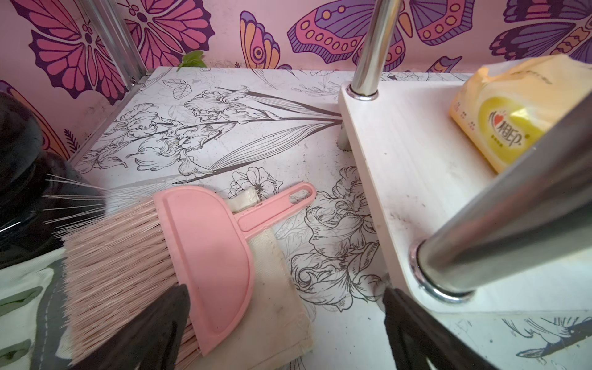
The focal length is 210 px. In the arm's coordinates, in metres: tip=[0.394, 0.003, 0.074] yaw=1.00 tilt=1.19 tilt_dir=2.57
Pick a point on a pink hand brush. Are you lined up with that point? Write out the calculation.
Pink hand brush: pixel (177, 239)
Going straight down, the gripper lands at: (285, 322)
Offset right in the picture ≈ -0.083 m
Offset up in the picture ≈ 0.049 m
Picture right, in the arm's axes = (cos(yaw), sin(yaw)) = (cos(1.00), sin(1.00)) = (0.540, 0.841)
Picture up, in the arm's axes = (-sin(yaw), cos(yaw)) = (-0.841, 0.540)
Move = offset right · picture right + offset up · picture up = -0.083 · (0.540, 0.841) + 0.049 · (-0.841, 0.540) = (-0.086, -0.043) m
New position = tip + move = (0.394, 0.003) + (-0.086, -0.043) = (0.308, -0.040) m
Length of the move = √((-0.086)² + (-0.043)²) = 0.096 m
Lined up (within 0.02 m)? 0.096 ≥ 0.02, so no
